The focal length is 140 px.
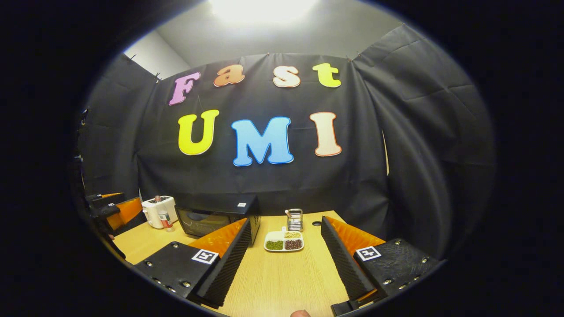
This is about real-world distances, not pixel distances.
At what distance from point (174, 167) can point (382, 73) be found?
151.2 cm

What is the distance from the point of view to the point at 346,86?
73.2 cm

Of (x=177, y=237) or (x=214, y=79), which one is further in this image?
(x=214, y=79)

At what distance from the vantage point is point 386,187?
692 mm

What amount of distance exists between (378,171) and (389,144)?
19.5cm

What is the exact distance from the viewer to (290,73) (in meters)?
0.720

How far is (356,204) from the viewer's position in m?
0.737

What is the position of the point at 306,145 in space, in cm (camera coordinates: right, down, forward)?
(12.1, -9.8, 73.0)

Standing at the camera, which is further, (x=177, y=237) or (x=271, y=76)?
(x=271, y=76)

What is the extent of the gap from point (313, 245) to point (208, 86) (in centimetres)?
115.7

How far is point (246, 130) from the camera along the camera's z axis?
0.721 m

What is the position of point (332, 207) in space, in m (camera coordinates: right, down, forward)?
(0.283, 0.305, 0.748)

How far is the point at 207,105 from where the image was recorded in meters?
0.721

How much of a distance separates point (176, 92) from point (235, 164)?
83.6cm

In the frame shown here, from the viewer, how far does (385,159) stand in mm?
697

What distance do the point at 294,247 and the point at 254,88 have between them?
928 mm

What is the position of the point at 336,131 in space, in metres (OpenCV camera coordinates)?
(0.296, -0.188, 0.732)

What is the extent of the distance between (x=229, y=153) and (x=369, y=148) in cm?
80.0

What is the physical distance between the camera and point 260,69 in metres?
0.717

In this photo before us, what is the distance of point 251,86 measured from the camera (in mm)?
718
